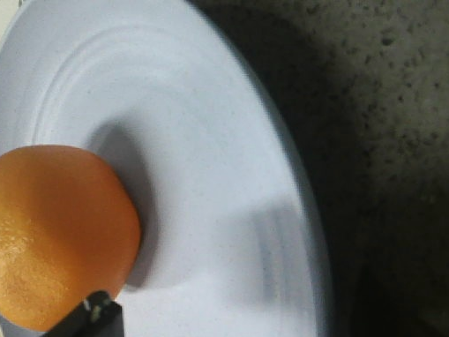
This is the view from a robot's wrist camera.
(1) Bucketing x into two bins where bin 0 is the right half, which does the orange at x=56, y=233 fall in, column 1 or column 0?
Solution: column 1
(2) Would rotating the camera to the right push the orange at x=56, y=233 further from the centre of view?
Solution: yes
